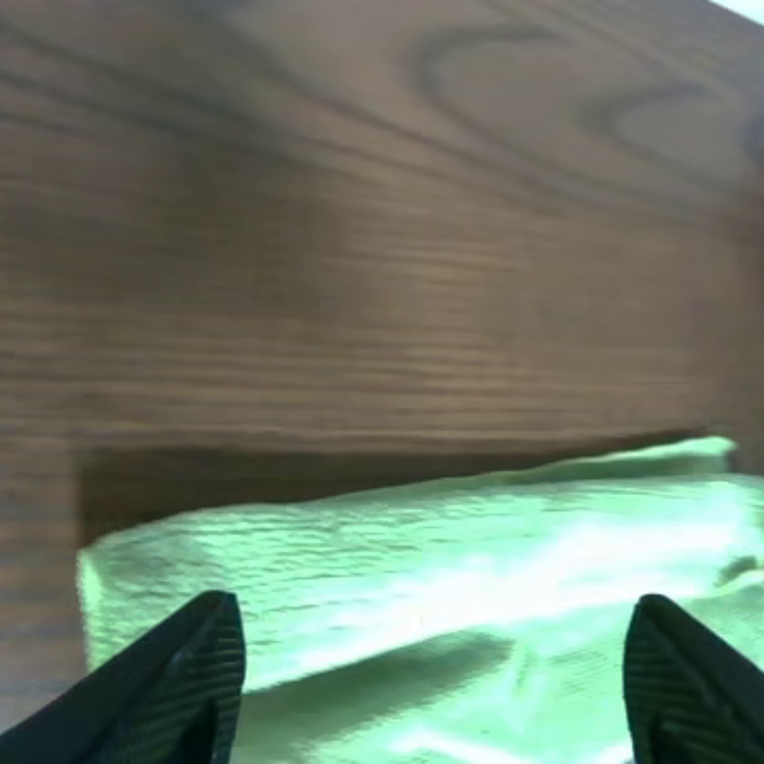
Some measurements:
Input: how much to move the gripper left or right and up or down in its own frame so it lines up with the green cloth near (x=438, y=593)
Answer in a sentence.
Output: In the tool frame, pointing the fingers straight at the green cloth near (x=438, y=593) calls for a shift of 4 mm to the right and 80 mm down.
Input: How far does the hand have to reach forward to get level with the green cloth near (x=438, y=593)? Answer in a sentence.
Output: Counting only the direction the gripper points, the green cloth near (x=438, y=593) is ahead of the jaw tips by 92 mm.
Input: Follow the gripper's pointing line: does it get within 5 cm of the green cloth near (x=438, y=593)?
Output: no
